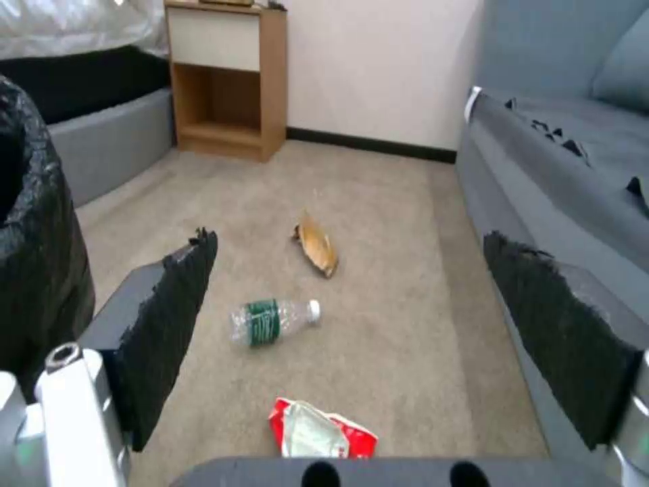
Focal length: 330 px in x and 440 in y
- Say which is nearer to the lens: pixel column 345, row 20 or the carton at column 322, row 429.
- The carton at column 322, row 429.
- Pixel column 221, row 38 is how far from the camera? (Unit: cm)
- Approx. 124.4 centimetres.
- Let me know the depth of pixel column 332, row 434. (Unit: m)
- Approx. 0.457 metres.
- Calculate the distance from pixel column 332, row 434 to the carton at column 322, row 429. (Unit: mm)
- Approx. 15 millimetres.
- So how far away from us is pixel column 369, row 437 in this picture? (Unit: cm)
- Approx. 49.7 centimetres.
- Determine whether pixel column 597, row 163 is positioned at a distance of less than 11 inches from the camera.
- Nope.
